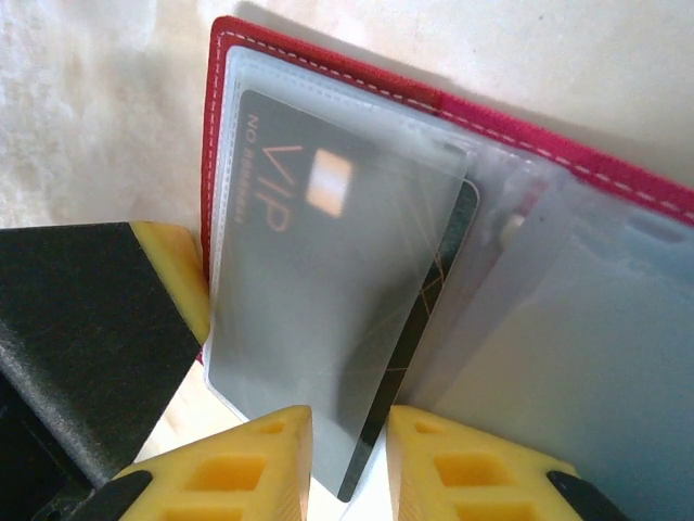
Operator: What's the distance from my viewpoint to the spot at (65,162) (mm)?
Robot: Around 191 mm.
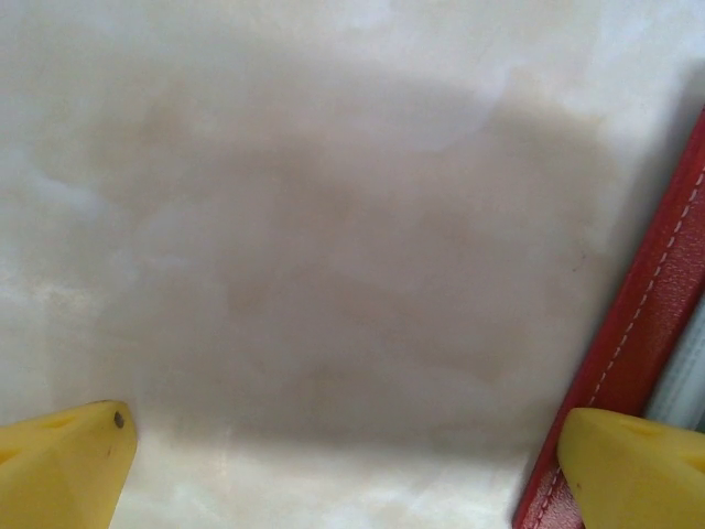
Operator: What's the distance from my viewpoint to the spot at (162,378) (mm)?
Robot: Around 94 mm.
